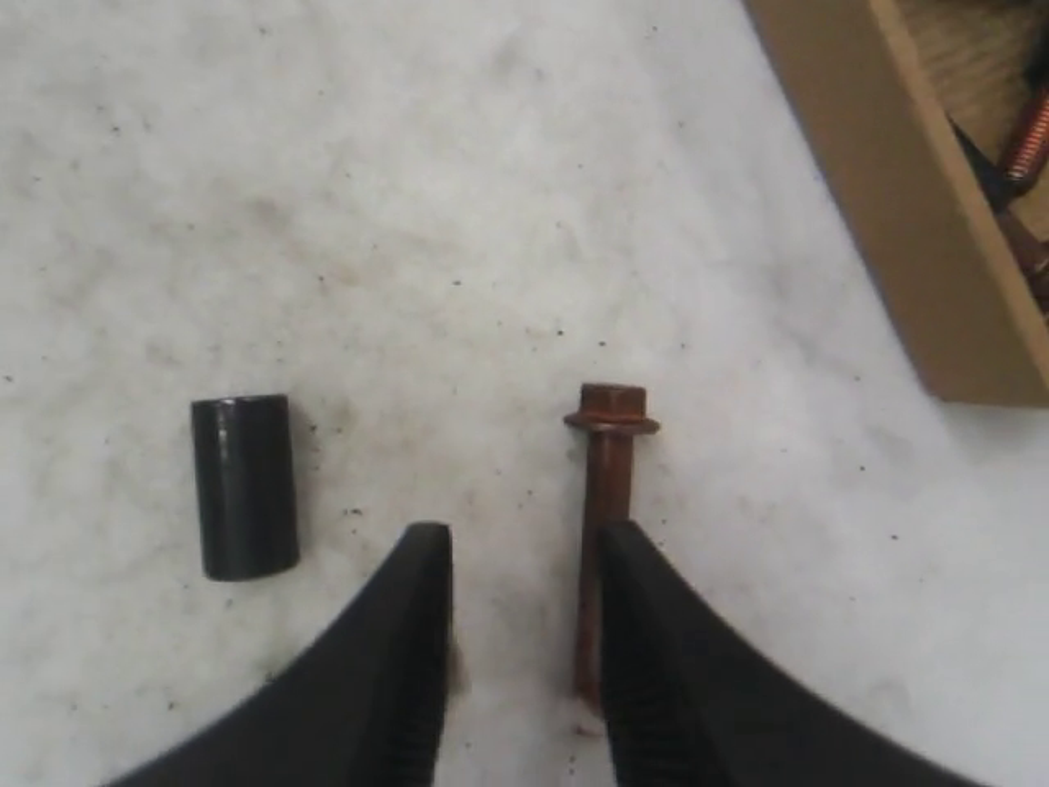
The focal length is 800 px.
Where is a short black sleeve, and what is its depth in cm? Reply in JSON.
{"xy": [248, 486], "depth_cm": 15.0}
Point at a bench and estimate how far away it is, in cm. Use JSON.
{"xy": [330, 197], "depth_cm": 16.8}
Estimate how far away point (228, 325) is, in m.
0.164
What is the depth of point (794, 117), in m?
0.189
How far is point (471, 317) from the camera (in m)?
0.174
